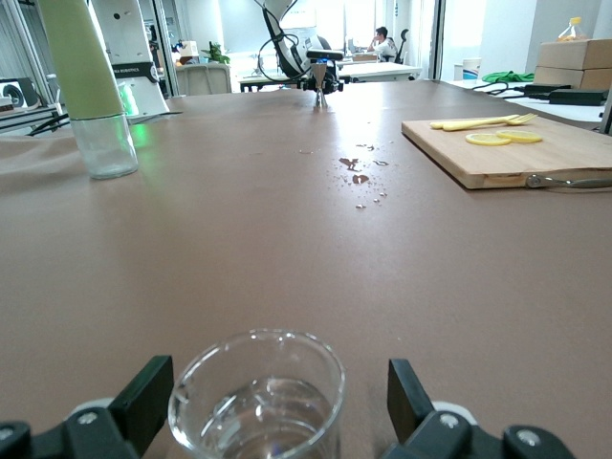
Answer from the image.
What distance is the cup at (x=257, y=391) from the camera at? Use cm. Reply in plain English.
Maybe 16.6 cm.
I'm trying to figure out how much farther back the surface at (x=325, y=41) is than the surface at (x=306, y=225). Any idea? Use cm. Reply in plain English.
That's about 68.5 cm.
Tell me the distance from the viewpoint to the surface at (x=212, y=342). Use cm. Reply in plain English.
20.5 cm.
